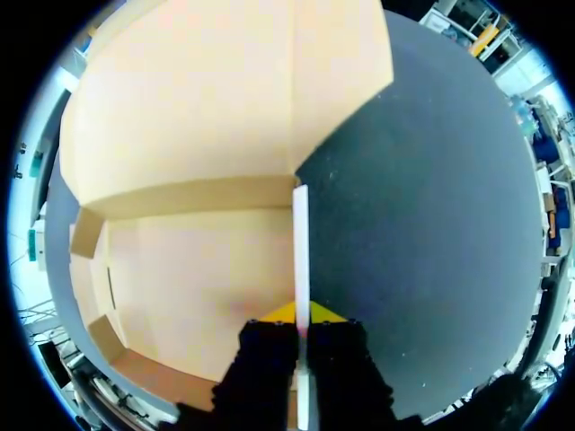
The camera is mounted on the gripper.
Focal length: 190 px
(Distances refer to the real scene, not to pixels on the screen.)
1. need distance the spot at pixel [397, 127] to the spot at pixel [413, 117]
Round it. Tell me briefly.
The distance is about 1 in.
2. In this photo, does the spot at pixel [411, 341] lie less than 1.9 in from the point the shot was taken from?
Nope.
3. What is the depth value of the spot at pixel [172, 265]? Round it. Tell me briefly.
Looks like 4 in.
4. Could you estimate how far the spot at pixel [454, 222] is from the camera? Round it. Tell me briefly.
Roughly 4 in.
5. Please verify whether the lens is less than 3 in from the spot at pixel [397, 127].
Nope.
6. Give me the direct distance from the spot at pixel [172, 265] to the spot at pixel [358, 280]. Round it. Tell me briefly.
Best guess: 5 in.
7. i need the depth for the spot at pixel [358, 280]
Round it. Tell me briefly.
The spot at pixel [358, 280] sits about 4 in away.
